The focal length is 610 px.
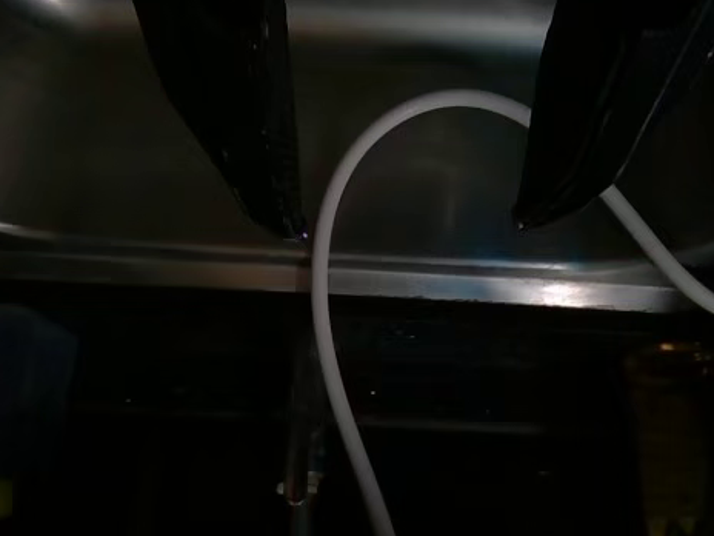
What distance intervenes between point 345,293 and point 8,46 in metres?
0.28

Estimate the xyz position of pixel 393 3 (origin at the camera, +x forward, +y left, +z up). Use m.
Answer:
(0.443, -0.026, 0.187)

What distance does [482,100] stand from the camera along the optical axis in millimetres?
415

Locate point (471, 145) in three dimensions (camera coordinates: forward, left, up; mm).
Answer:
(438, -81, 86)

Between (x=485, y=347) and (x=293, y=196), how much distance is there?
388mm

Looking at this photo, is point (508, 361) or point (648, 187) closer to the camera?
point (648, 187)

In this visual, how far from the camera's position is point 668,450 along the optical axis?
425 mm

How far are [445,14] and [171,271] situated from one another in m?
0.26

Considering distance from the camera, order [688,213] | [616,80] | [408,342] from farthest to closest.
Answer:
[408,342]
[688,213]
[616,80]

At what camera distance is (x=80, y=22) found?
440mm

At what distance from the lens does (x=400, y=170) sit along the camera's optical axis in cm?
43.1

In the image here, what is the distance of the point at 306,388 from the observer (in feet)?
1.27

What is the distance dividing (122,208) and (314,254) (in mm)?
132

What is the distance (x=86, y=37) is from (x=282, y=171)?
42.2 cm

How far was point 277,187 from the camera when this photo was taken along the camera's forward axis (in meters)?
0.09

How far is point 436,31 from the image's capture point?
1.474ft

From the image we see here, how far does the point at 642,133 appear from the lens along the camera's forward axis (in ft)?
0.26

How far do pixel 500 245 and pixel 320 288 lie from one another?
124mm

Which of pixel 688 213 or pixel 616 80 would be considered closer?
pixel 616 80

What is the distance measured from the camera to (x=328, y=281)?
0.41 m

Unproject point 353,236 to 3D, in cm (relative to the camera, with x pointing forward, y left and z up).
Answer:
(41.1, 0.3, 2.1)

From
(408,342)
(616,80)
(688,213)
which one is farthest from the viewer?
(408,342)
